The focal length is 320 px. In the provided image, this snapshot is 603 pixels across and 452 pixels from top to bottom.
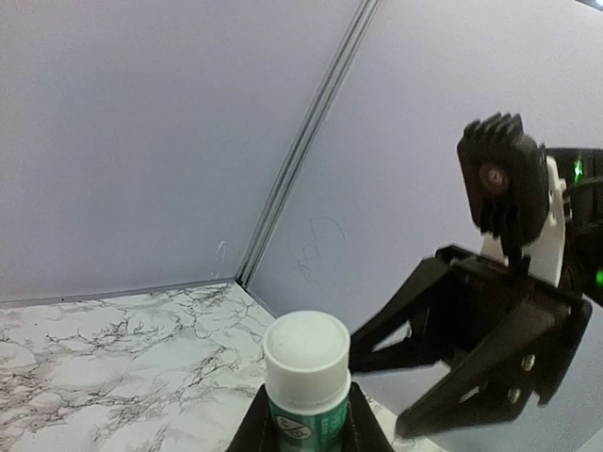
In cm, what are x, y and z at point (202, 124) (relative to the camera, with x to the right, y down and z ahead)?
(-18.7, -19.1, 52.1)

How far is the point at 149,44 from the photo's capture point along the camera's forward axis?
371 mm

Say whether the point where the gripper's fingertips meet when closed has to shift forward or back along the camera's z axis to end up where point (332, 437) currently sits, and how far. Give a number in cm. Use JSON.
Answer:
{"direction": "back", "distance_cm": 2.6}

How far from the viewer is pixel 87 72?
0.33m

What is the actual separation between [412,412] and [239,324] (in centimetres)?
55.8

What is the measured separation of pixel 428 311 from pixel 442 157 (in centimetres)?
48.2

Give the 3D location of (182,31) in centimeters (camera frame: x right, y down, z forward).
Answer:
(-19.2, -30.9, 39.6)

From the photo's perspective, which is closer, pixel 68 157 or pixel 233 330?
pixel 68 157

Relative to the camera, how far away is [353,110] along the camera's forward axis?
668 millimetres

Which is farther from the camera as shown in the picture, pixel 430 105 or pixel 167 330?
pixel 430 105

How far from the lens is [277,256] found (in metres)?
0.78

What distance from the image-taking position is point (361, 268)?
65.5 centimetres

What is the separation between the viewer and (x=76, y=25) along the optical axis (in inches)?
10.91

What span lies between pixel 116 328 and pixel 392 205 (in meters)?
0.56

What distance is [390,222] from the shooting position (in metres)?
0.62

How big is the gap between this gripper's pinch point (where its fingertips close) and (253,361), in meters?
0.48

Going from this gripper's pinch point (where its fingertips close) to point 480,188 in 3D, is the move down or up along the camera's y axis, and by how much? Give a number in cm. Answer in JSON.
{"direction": "up", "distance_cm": 7.2}

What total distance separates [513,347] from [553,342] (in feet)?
0.08

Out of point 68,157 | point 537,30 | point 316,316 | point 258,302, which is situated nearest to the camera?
point 316,316

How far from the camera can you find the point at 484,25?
492 millimetres

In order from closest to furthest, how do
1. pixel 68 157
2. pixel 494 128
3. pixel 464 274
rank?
1. pixel 494 128
2. pixel 464 274
3. pixel 68 157

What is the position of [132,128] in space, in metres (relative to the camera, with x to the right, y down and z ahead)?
(-0.271, -0.161, 0.424)

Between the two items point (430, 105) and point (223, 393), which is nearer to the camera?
point (223, 393)

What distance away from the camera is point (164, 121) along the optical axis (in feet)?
1.52

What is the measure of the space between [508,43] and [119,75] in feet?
2.27

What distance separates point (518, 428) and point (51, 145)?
0.94 metres

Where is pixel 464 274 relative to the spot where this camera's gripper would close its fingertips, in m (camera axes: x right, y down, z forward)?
(0.082, -0.031, 0.061)
